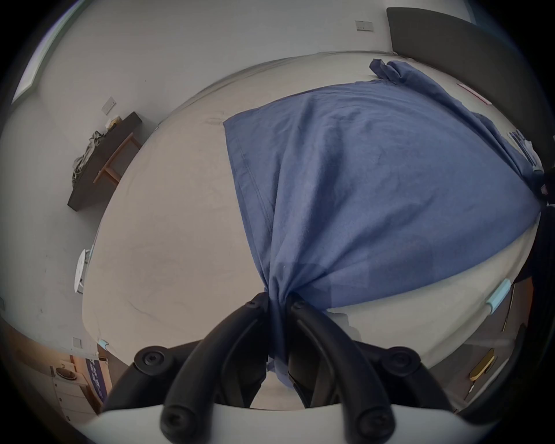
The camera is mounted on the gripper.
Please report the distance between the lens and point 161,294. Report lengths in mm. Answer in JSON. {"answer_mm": 159}
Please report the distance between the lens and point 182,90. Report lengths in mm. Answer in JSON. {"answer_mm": 858}
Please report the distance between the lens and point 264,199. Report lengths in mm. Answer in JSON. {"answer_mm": 173}
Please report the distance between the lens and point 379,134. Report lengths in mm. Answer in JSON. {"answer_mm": 170}
